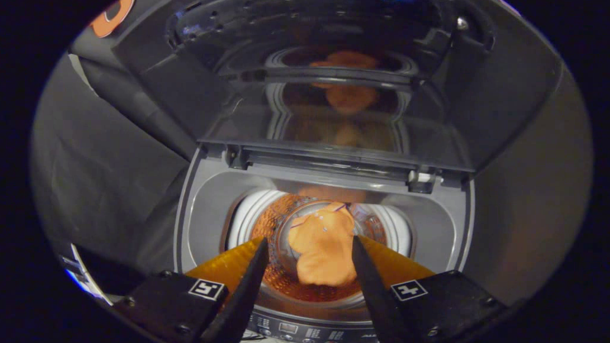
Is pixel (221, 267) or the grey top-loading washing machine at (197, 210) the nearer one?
The nearer one is pixel (221, 267).
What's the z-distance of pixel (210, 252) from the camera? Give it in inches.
Maybe 9.2 inches.
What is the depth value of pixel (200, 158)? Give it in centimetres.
Approximately 23.7 centimetres.
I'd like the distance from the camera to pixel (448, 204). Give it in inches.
About 6.4 inches.
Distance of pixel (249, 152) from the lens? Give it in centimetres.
Somewhere near 22.9 centimetres.
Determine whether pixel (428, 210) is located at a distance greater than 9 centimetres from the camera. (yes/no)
yes
